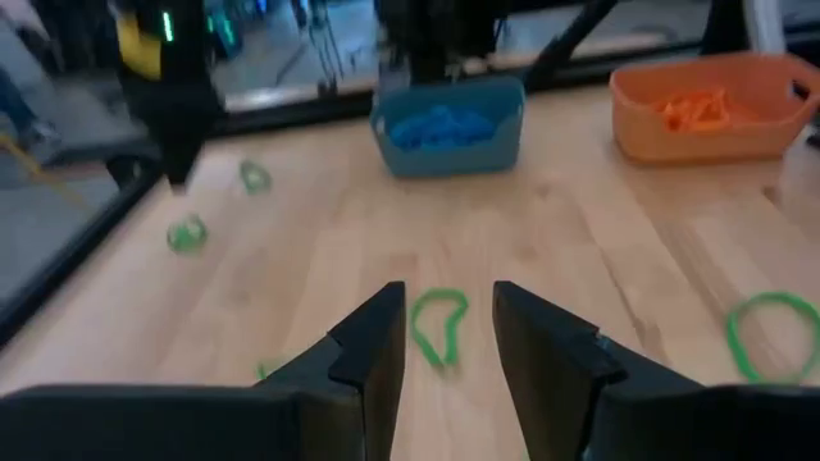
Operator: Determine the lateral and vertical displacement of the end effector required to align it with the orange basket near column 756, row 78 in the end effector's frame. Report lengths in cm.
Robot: 30.9 to the right, 6.2 up
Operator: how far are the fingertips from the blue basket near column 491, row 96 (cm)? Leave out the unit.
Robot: 39.0
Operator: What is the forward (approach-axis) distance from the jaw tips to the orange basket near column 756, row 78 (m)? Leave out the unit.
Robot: 0.315
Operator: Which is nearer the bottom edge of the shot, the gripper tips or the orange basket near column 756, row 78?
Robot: the gripper tips
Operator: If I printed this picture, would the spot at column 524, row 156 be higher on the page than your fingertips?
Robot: yes
